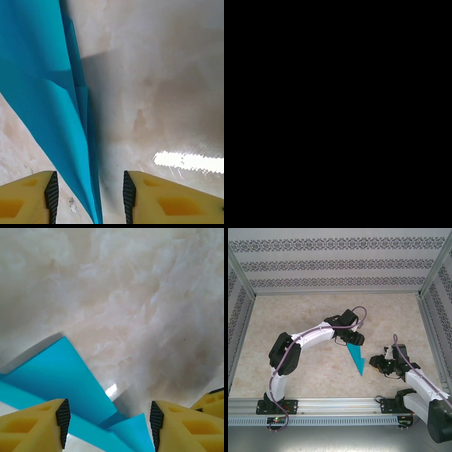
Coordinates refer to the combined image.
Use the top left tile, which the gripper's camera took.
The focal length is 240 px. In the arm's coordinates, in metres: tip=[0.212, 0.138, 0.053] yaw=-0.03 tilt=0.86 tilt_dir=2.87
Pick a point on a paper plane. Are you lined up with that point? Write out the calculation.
Paper plane: pixel (32, 59)
Spot straight below the gripper: (156, 145)
Gap right in the image ≈ -0.086 m
Gap up in the image ≈ 0.037 m
Image right, in the arm's axes = (cos(yaw), sin(yaw)) = (cos(-0.03), sin(-0.03)) = (1.000, -0.030)
Image up, in the arm's axes = (-sin(yaw), cos(yaw)) = (0.030, 1.000)
Move = gap right * image right + gap up * image up = -0.086 * (1.000, -0.030) + 0.037 * (0.030, 1.000) = (-0.085, 0.040) m
New position = tip + move = (0.212, 0.138) + (-0.085, 0.040) = (0.127, 0.178) m
Distance to move = sqrt((-0.085)^2 + 0.040^2) = 0.094 m
Lined up (within 0.02 m)? 0.094 >= 0.02, so no
